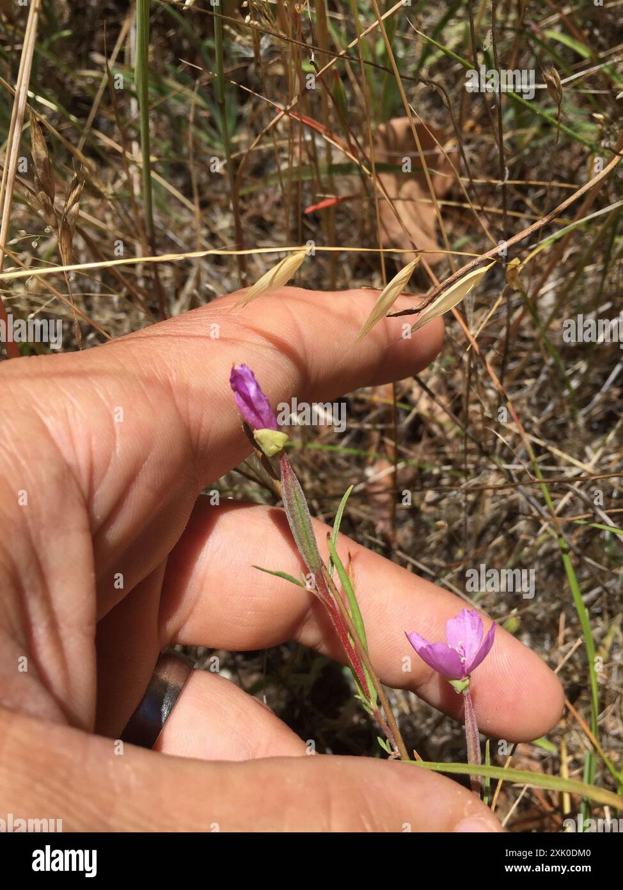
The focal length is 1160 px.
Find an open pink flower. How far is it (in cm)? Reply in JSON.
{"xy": [456, 646], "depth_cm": 19.3}
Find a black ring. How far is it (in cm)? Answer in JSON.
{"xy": [158, 700], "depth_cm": 21.4}
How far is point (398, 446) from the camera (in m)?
0.273
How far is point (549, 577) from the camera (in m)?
0.256
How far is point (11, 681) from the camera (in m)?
0.159
